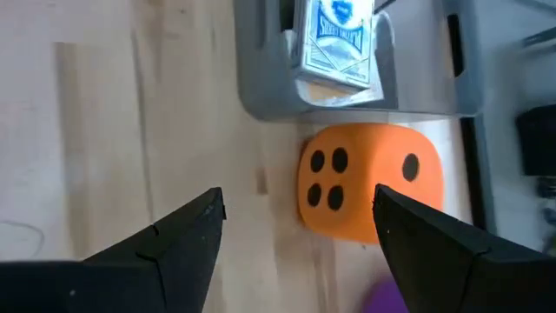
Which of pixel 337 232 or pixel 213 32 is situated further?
pixel 213 32

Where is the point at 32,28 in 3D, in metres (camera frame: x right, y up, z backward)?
(-0.147, 0.077, -0.169)

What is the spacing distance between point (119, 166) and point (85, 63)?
0.069m

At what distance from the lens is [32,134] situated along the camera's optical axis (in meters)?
0.167

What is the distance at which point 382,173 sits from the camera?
19.1 cm

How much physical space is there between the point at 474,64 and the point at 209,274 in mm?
290

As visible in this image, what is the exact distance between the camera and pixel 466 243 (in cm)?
6.7

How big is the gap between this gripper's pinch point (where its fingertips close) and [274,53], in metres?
0.099

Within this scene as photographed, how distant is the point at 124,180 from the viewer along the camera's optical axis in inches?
7.47

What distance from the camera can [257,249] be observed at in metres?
0.233

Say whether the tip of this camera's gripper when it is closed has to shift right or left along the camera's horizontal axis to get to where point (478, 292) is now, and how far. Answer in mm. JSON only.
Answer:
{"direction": "right", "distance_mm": 34}

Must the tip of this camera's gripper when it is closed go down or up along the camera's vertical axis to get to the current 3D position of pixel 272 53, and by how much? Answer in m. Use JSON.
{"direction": "up", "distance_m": 0.080}

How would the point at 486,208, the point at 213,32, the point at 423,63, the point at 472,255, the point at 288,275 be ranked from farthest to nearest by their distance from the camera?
the point at 486,208, the point at 423,63, the point at 288,275, the point at 213,32, the point at 472,255

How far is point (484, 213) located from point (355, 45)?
12.07 inches

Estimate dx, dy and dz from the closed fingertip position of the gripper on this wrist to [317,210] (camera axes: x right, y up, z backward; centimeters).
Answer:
(2.0, -2.3, -10.7)

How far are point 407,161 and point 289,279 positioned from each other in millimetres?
138

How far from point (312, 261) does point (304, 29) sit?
0.194 metres

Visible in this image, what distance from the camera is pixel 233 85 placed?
8.95 inches

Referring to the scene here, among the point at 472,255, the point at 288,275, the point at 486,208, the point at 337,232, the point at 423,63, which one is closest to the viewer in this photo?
the point at 472,255

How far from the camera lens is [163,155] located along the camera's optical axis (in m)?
0.202

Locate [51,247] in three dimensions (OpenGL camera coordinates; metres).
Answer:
(-0.136, -0.055, -0.170)

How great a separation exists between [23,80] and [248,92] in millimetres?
136

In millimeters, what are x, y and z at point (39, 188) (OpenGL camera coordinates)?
(-141, -19, -167)

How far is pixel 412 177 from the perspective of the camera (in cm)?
20.4

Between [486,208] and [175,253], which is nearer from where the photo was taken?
[175,253]

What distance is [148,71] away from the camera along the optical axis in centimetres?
19.8

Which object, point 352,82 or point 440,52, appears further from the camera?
point 440,52
